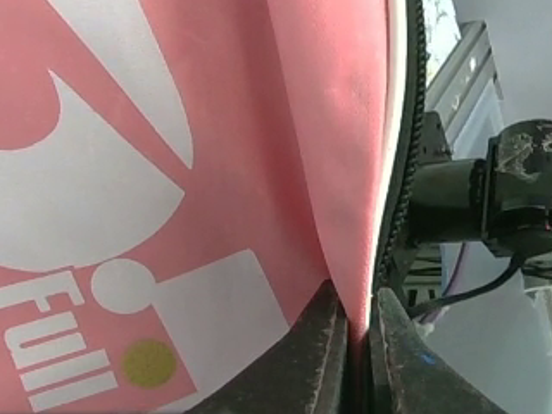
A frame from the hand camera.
the spot at pixel 511,390 distance from lens - 0.720m
the spot at pixel 388,23 rearward offset from the spot at pixel 426,373 - 0.022m
farther object (the spot at pixel 347,69 | the spot at pixel 409,230) - the spot at pixel 409,230
